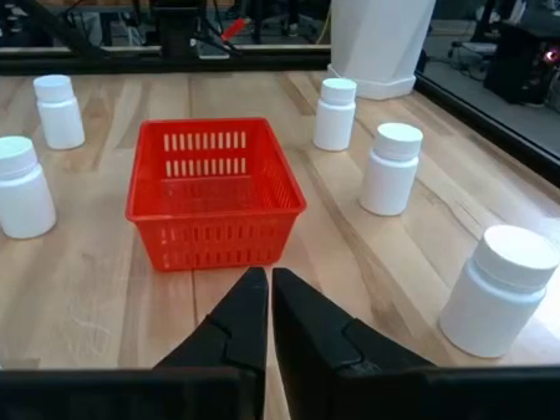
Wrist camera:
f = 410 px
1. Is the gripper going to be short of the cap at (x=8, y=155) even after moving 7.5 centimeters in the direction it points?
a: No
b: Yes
b
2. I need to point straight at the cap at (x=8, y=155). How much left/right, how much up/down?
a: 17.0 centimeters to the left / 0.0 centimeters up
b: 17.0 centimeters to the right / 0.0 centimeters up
a
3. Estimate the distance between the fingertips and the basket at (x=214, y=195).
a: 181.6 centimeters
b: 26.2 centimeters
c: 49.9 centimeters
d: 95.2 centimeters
b
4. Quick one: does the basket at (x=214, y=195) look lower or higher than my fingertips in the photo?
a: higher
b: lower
a
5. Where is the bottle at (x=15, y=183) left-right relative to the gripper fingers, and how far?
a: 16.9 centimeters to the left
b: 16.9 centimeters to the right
a
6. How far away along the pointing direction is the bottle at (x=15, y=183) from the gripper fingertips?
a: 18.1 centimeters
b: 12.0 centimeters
a
